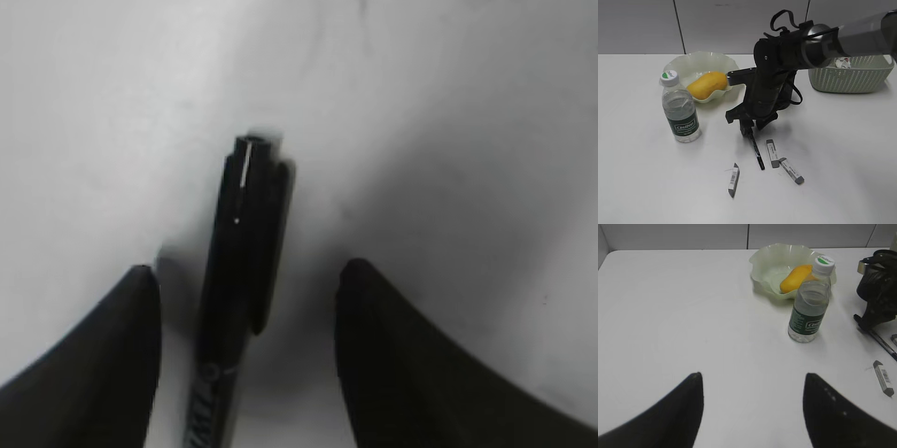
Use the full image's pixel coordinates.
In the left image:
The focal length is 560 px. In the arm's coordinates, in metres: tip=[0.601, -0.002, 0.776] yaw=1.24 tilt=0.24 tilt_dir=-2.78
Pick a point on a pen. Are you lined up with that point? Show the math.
Pen: pixel (250, 224)
Spot straight below the gripper: (249, 309)
Error right in the picture ≈ 0.003 m
Error up in the picture ≈ 0.023 m
Picture right, in the arm's axes = (cos(yaw), sin(yaw)) = (cos(1.24), sin(1.24)) = (0.325, 0.946)
Picture up, in the arm's axes = (-sin(yaw), cos(yaw)) = (-0.946, 0.325)
Move = error right × picture right + error up × picture up = 0.003 × (0.325, 0.946) + 0.023 × (-0.946, 0.325) = (-0.021, 0.010) m
Target = tip + move = (0.601, -0.002) + (-0.021, 0.010) = (0.580, 0.008) m
Distance to move = √((-0.021)² + 0.010²) = 0.023 m
Lined up (within 0.02 m)? 0.023 ≥ 0.02, so no
